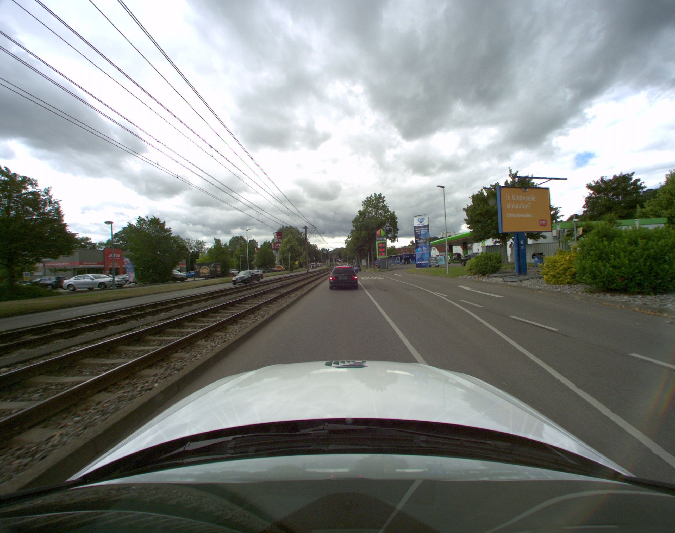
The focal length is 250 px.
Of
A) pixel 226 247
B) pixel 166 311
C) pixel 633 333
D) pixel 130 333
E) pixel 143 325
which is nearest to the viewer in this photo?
pixel 633 333

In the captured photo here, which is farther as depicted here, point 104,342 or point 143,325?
point 143,325

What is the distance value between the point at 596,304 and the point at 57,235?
97.2ft

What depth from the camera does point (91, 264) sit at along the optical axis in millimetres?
60558

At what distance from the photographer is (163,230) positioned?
1174 inches

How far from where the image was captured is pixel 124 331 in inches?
239

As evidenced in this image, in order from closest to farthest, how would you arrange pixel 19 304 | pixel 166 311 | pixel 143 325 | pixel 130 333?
pixel 130 333 → pixel 143 325 → pixel 166 311 → pixel 19 304

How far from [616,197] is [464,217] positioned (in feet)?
114

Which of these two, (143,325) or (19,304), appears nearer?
(143,325)

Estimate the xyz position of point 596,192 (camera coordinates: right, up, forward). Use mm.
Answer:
(42280, 11843, 41936)

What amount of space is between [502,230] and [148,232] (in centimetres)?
3448

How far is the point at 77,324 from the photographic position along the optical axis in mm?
7508

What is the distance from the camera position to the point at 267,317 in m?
6.91

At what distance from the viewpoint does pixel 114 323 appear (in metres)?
7.16

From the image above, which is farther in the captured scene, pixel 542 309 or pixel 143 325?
pixel 542 309

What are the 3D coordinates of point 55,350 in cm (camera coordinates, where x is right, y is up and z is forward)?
(-541, -159, 476)

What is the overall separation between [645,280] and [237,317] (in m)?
12.0

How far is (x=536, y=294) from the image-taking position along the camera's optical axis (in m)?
10.1

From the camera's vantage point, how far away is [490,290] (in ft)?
40.1

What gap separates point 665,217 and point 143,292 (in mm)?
56177

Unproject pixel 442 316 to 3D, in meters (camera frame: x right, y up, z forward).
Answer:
(2.85, -1.45, 7.19)

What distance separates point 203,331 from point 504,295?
10988 millimetres

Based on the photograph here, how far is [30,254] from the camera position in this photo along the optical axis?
16.6m
